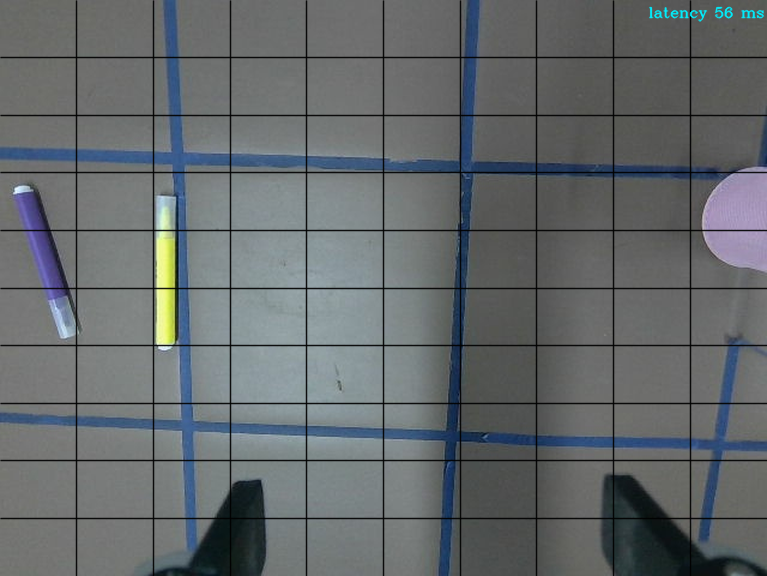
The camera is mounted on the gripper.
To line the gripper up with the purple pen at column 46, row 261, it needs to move 30.4 centimeters to the left.
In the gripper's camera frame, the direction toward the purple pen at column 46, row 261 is up.
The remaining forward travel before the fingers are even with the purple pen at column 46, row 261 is 32.0 centimeters.
